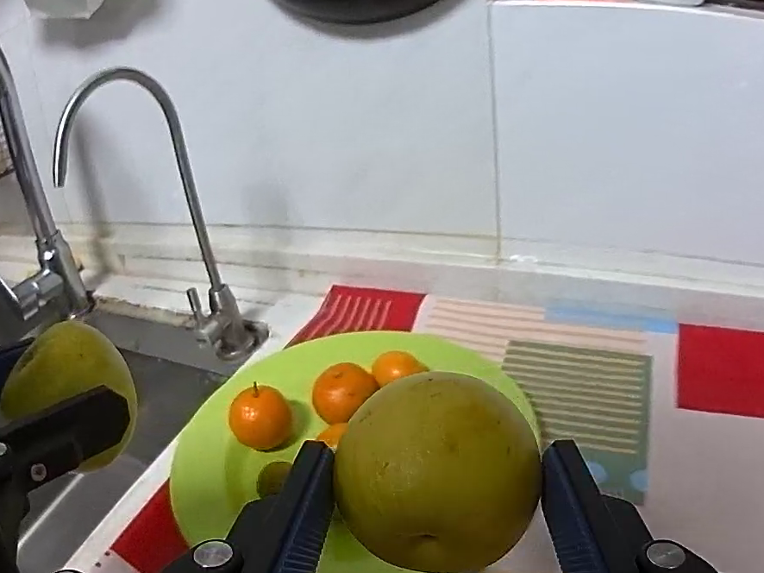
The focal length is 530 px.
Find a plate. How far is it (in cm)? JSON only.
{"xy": [212, 469], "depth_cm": 29.1}
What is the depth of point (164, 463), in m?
0.311
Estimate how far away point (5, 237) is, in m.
0.708
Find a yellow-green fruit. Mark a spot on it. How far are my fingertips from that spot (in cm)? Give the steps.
Where the fingertips would meet: at (442, 455), depth ≈ 12.9 cm
Yellow-green fruit: at (437, 461), depth ≈ 10.2 cm
Forward = object depth - fingertip depth = 10.2 - 12.9 = -2.7 cm
Right of the fingertips ≈ -0.1 cm
Down from the fingertips ≈ -0.7 cm
Straight-line distance = √(forward² + right² + down²) = √((-2.7)² + (-0.1)² + (-0.7)²) = 2.8 cm
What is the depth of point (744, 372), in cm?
33.6
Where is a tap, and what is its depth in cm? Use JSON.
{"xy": [68, 286], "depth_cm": 51.5}
